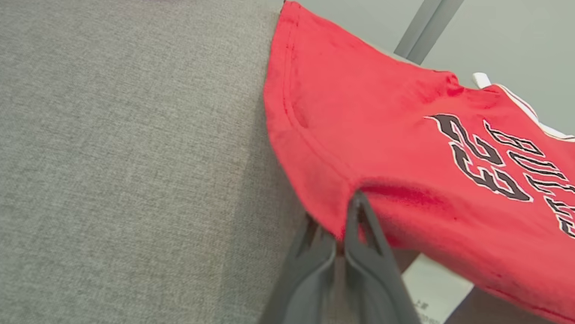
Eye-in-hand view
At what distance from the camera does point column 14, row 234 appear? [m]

0.139

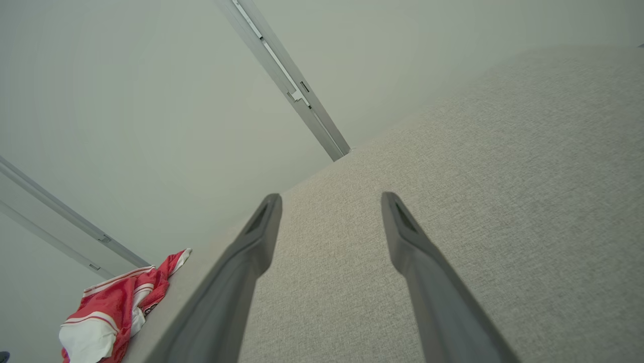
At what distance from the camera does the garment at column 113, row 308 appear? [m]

0.444

